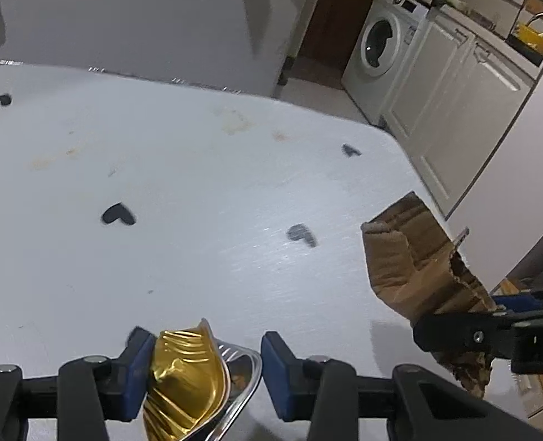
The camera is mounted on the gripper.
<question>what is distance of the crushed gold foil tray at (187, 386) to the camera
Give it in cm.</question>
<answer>Roughly 12.8 cm from the viewpoint.</answer>
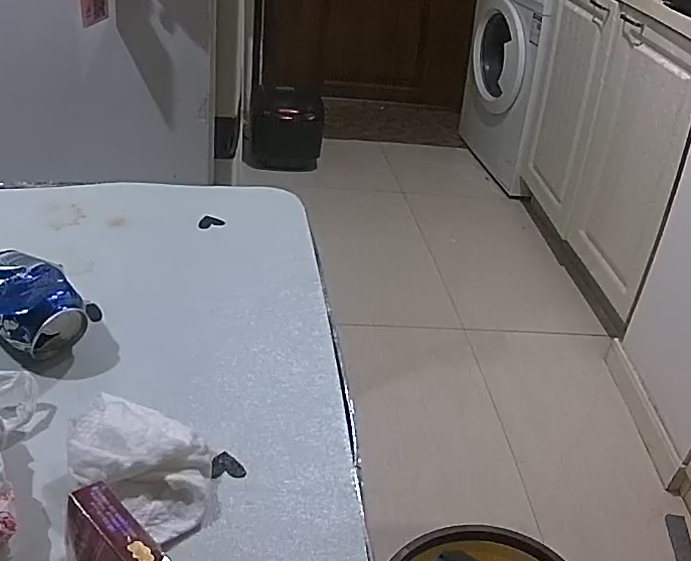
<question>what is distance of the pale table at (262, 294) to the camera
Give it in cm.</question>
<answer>Roughly 67.4 cm from the viewpoint.</answer>
